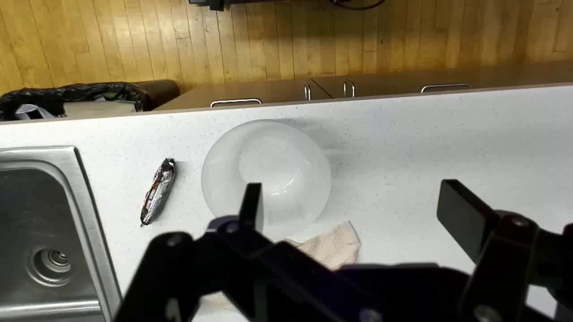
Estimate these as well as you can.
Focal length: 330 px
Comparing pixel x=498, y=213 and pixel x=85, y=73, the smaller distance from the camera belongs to pixel x=498, y=213.
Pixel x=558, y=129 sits 58 centimeters from the camera.
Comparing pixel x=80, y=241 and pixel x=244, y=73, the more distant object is pixel x=244, y=73.
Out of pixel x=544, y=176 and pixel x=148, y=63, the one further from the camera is pixel x=148, y=63.
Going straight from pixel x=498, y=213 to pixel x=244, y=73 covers 131 centimeters.
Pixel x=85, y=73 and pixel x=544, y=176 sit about 156 centimeters from each other.
